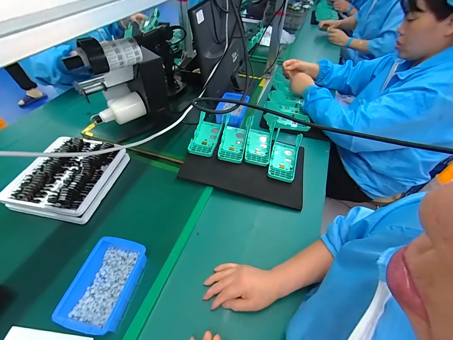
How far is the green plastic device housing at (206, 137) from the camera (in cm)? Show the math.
Edges: (205, 112), (189, 153)
Actual size: about 13.9 cm
Size in pixels = sqrt((205 - 189)^2 + (153 - 112)^2) = 44 px
Focal length: about 220 px
Distance = focal length * actual size / size in pixels = 220 * 13.9 / 44 = 69.5 cm
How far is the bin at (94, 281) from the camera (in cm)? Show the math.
Edges: (122, 238), (79, 332)
Actual size: about 19.1 cm
Size in pixels = sqrt((122 - 79)^2 + (332 - 238)^2) = 103 px
Distance = focal length * actual size / size in pixels = 220 * 19.1 / 103 = 40.8 cm
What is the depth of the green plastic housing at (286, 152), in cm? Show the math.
Edges: (279, 128), (270, 178)
Actual size: about 15.5 cm
Size in pixels = sqrt((279 - 270)^2 + (178 - 128)^2) = 51 px
Distance = focal length * actual size / size in pixels = 220 * 15.5 / 51 = 66.9 cm
